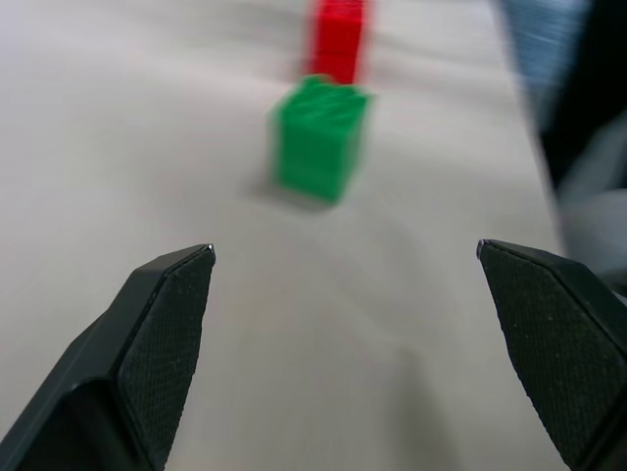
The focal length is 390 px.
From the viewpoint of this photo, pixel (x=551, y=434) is 71 mm away.
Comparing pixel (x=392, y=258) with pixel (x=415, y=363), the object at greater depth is pixel (x=392, y=258).
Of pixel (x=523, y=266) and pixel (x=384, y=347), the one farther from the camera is pixel (x=384, y=347).
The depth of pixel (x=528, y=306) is 79 mm.
